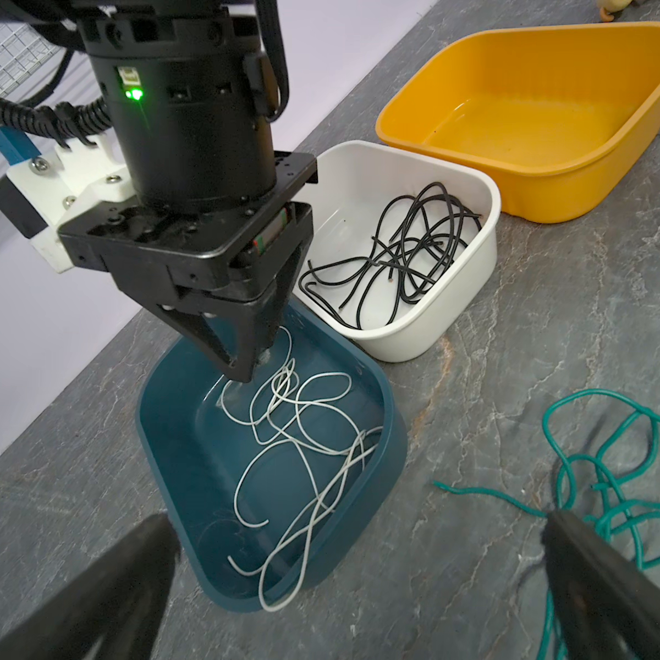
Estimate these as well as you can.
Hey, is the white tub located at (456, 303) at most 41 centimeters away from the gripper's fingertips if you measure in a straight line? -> Yes
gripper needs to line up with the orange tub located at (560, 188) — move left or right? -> right
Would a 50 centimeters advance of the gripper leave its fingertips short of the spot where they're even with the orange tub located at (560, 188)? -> No
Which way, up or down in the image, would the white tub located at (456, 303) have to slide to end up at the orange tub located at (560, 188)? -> up
